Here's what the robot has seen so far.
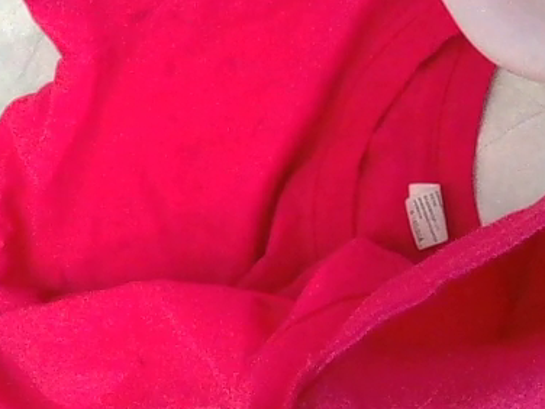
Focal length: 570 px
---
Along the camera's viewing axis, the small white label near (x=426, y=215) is 26.5 centimetres out.
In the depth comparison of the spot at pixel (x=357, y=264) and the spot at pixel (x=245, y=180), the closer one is the spot at pixel (x=357, y=264).
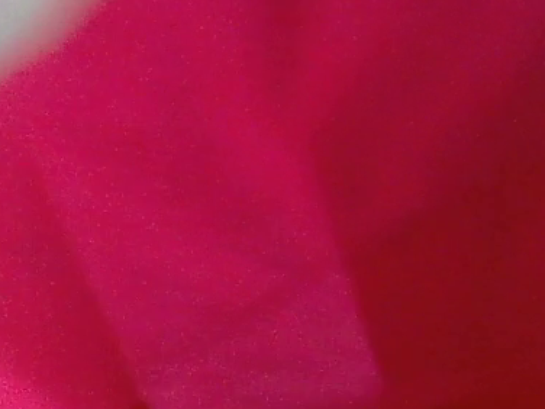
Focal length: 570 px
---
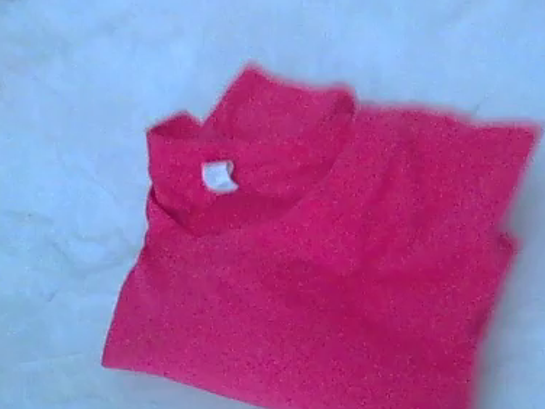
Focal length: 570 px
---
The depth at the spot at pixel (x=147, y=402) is 35.7 centimetres.
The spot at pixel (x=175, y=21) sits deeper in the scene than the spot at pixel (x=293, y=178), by 15.8 centimetres.
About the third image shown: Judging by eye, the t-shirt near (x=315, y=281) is 29.2 centimetres from the camera.
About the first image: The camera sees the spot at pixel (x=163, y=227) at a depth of 35.1 centimetres.
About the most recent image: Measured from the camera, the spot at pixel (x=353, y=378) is 26.8 centimetres away.
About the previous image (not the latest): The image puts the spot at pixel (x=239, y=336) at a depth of 9.9 centimetres.
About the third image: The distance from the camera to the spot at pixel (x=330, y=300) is 28.5 centimetres.
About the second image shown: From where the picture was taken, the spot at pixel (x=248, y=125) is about 9.3 centimetres away.
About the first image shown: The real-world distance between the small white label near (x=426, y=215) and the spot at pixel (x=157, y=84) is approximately 18.0 centimetres.
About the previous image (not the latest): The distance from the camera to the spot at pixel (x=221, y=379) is 10.1 centimetres.
